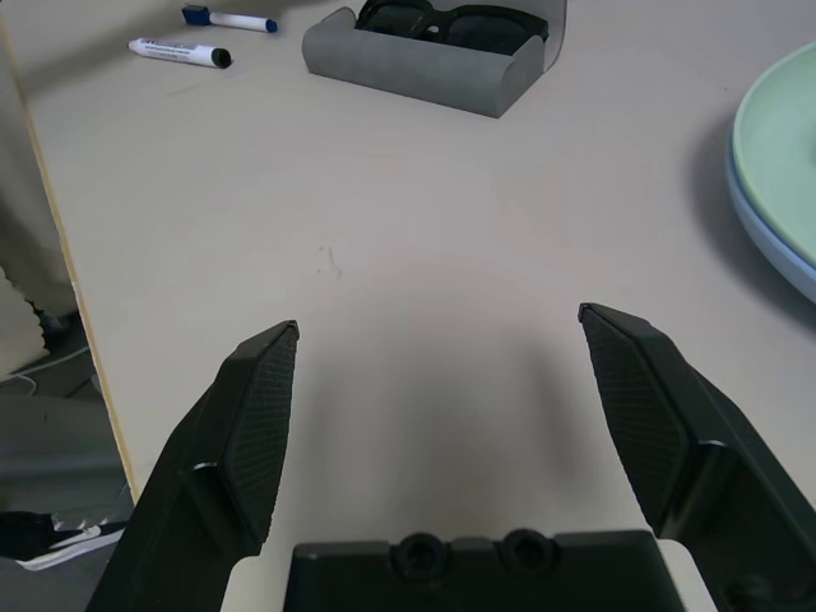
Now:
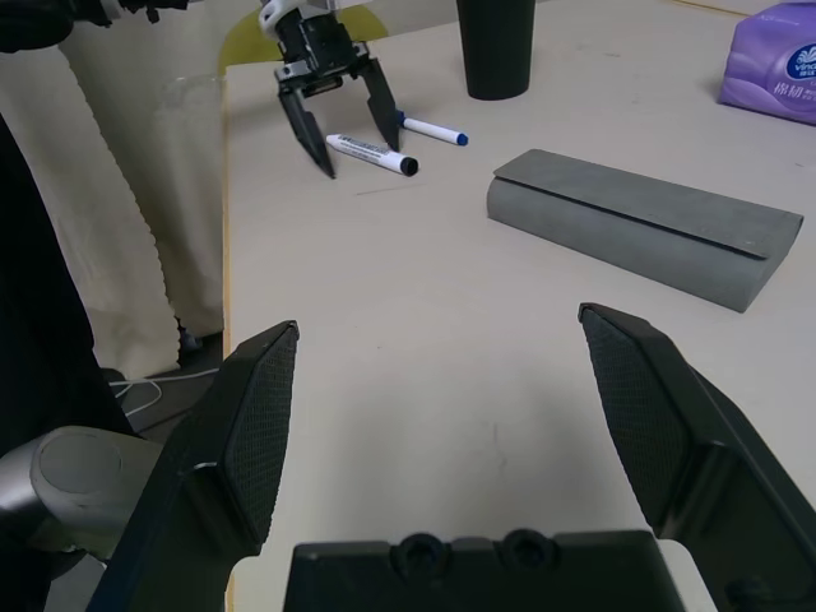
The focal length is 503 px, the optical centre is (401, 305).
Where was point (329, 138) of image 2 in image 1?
[132, 44]
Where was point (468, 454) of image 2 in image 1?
[311, 282]
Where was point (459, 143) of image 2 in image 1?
[269, 30]
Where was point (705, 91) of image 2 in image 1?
out of view
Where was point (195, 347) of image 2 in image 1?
[61, 328]
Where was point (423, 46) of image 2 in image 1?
out of view
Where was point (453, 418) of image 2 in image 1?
[294, 259]
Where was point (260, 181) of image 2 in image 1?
[63, 101]
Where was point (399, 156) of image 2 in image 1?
[208, 48]
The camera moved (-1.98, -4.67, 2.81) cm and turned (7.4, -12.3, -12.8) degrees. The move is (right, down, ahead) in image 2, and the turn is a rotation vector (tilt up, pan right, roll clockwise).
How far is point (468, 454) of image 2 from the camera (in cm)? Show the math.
Same point in image 1: (311, 282)
Lens distortion: small
Without the rotation = (311, 282) rotated by (-7.4, 12.3, 12.8) degrees = (419, 339)
Parallax in y = 339 - 454 = -115 px
Pixels from centre = 339 - 305 = 34 px
Depth = (focal length × move down - pixels from centre × move ahead) / parallax = (503 × (-4.67) - 34 × 2.81) / (-115) = (-2349.01 - 95.54) / (-115) = -2444.55 / (-115) = 21.3 cm
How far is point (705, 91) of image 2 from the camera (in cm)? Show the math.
Same point in image 1: out of view, so can't triangulate
Estimated depth ≈ 44.1 cm
